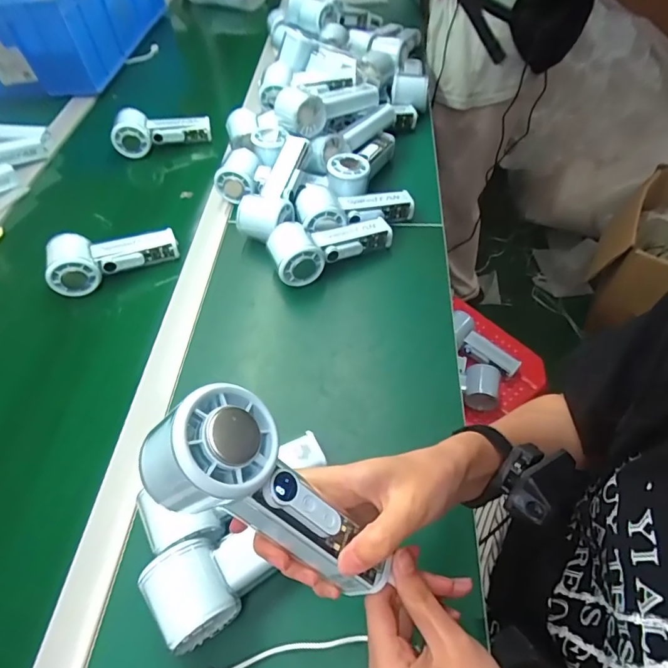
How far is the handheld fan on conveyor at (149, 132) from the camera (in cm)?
75.6
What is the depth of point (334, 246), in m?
0.54
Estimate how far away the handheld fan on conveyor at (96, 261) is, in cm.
58.6
